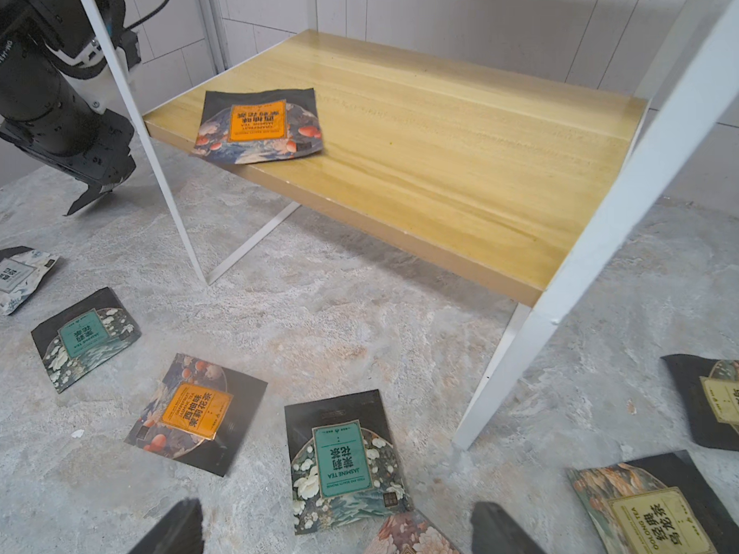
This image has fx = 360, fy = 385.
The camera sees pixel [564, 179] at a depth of 210 millimeters.
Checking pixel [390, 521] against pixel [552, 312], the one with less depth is pixel [552, 312].
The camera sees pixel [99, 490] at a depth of 241 millimeters.
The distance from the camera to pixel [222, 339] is 333 millimeters.
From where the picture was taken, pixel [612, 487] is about 260 millimeters away.
